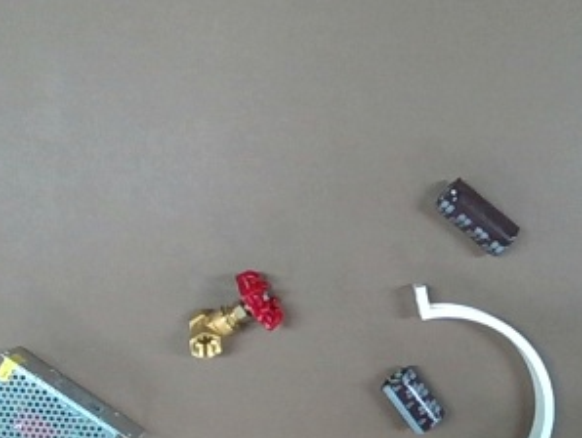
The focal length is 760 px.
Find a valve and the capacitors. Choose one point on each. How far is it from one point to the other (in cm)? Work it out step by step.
Valve: at (239, 313), depth ~ 59.3 cm
Capacitors: at (415, 399), depth ~ 59.1 cm
Difference in the image plane ~ 15.3 cm
Depth difference = 59.3 - 59.1 = 0.2 cm
Total distance = sqrt(difference in the image plane**2 + depth difference**2) = sqrt(15.3**2 + 0.2**2) = 15.3 cm
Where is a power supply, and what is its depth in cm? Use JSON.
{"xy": [45, 435], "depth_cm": 61.6}
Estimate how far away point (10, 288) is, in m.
0.638
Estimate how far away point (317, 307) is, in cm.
61.6
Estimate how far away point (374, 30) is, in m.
0.591
